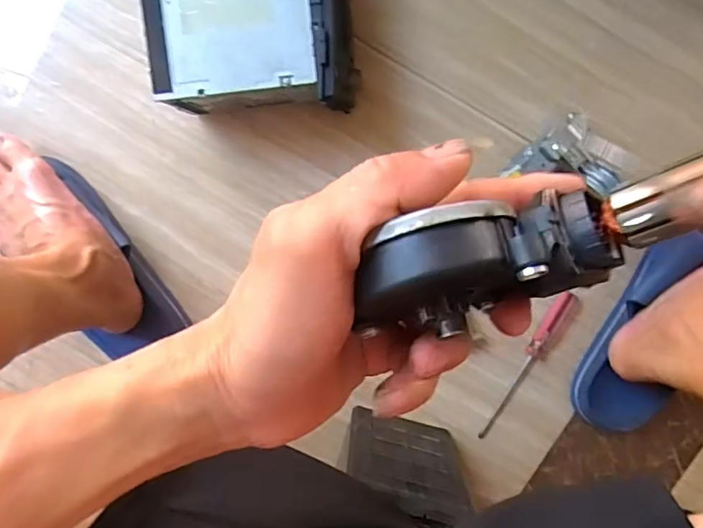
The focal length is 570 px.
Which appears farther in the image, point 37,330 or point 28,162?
point 28,162

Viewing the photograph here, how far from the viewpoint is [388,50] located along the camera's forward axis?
2.042 feet

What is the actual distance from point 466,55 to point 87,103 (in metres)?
0.42

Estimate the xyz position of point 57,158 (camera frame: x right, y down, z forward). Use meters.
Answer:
(-0.321, -0.115, 0.617)

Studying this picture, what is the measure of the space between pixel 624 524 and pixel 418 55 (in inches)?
19.23

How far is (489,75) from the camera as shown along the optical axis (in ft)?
2.03

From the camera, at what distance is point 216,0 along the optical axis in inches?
19.83

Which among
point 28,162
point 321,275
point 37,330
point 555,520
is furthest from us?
point 28,162

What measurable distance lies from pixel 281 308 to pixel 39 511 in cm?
11.0

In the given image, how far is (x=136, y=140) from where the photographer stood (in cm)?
61.9

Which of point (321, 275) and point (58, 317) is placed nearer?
point (321, 275)

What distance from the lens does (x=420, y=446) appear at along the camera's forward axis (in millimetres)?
594

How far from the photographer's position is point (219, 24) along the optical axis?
508 millimetres

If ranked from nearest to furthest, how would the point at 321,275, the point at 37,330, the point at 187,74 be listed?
the point at 321,275 < the point at 37,330 < the point at 187,74

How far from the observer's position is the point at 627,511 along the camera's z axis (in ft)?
1.19

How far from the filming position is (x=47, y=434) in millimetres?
185

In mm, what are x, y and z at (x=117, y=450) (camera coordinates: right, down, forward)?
(-80, 64, 193)

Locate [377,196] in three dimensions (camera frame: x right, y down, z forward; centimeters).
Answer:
(0.8, -2.0, 17.2)

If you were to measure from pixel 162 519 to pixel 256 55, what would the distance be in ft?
1.26

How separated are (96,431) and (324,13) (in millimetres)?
415

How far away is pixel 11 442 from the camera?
0.605 ft

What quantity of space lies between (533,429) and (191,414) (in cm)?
55.8

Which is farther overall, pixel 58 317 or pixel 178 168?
pixel 178 168
